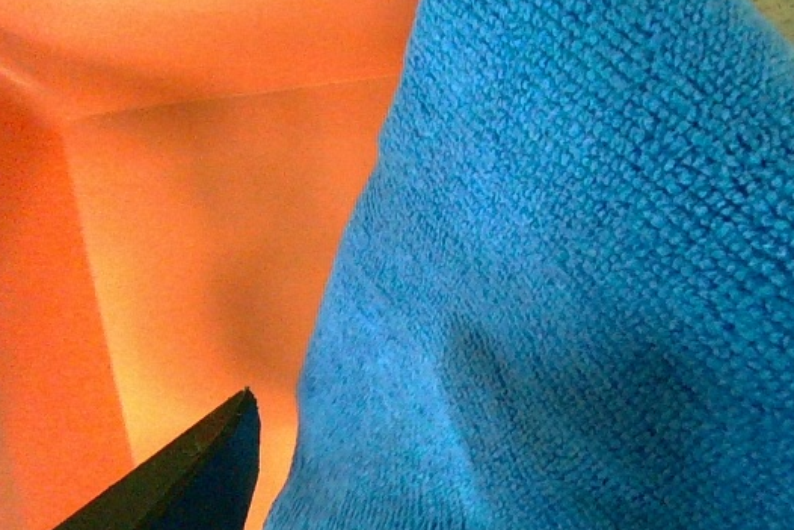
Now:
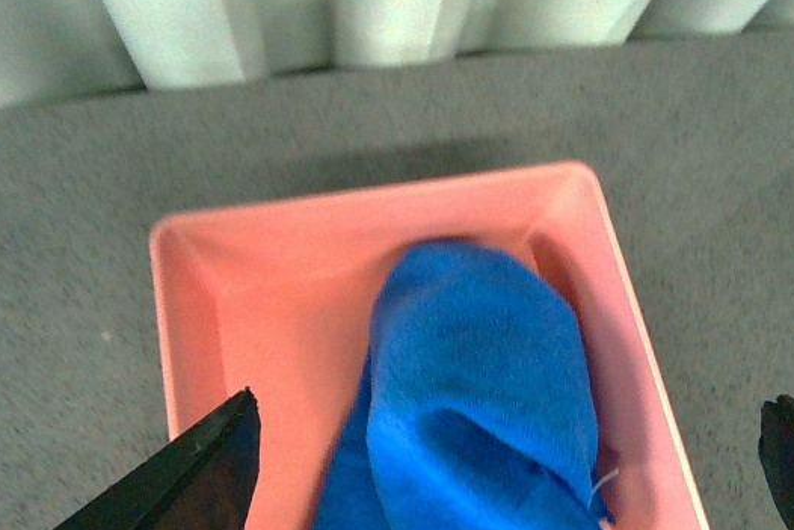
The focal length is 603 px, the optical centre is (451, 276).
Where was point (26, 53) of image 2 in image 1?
out of view
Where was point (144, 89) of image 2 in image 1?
out of view
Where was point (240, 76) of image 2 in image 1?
out of view
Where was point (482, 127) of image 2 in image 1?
out of view
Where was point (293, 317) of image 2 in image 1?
[188, 159]
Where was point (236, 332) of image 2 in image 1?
[98, 181]
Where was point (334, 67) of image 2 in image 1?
out of view
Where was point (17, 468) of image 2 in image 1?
out of view
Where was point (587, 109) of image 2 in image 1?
out of view
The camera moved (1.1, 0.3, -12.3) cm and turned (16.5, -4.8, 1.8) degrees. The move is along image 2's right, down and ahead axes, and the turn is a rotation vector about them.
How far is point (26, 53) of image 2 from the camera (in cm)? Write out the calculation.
Match in image 1: out of view, so can't triangulate
Estimated depth ≈ 38.0 cm
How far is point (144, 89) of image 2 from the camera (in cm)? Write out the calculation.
Match in image 1: out of view, so can't triangulate
Estimated depth ≈ 43.6 cm
